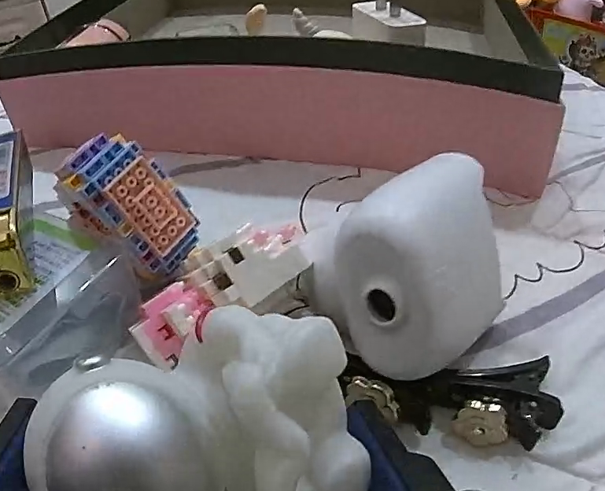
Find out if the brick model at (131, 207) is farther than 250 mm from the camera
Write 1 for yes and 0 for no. 0
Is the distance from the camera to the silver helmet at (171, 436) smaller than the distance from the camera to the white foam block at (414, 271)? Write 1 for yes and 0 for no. 1
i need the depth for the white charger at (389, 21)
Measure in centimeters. About 21.0 cm from the camera.
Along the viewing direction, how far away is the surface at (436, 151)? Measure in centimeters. Depth: 19.5 cm.
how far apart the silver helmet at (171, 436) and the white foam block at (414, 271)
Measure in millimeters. I'd say 59 mm.
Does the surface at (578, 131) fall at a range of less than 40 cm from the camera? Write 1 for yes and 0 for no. 1
